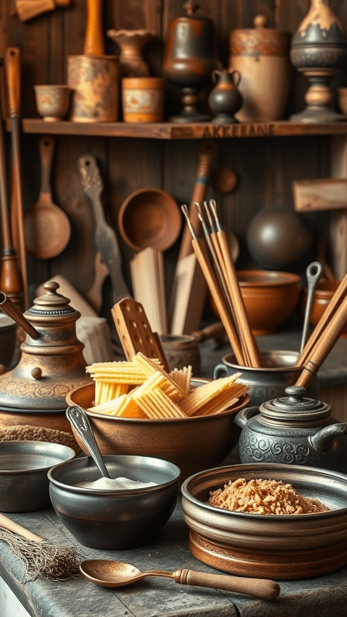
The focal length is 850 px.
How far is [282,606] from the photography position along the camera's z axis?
0.94 m

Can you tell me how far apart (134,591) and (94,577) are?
0.05 metres

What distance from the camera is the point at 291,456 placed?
46.2 inches

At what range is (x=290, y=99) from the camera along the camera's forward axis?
2.89m

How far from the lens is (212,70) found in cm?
263

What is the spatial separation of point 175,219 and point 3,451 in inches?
64.7

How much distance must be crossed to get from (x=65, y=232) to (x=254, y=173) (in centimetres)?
70

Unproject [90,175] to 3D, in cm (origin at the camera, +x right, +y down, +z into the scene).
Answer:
(-27, -43, 272)

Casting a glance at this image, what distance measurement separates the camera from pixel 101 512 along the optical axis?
103cm

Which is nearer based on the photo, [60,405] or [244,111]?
[60,405]

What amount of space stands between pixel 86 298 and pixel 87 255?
144mm

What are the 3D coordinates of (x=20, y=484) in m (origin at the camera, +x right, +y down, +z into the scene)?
(-0.21, 0.24, 1.17)

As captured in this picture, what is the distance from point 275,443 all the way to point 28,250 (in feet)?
5.44

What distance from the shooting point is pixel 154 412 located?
1216 millimetres

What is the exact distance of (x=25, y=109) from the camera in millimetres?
2637

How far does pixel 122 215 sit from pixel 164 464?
1694mm

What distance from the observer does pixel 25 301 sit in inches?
103

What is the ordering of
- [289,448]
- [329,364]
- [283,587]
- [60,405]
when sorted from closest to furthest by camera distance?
[283,587] → [289,448] → [60,405] → [329,364]

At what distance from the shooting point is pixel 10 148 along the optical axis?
263 cm

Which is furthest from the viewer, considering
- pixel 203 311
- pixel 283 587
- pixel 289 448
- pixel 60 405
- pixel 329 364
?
pixel 203 311

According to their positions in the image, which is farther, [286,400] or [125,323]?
[125,323]

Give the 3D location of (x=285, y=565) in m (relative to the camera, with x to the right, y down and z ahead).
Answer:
(0.13, 0.30, 0.98)

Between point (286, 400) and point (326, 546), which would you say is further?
point (286, 400)
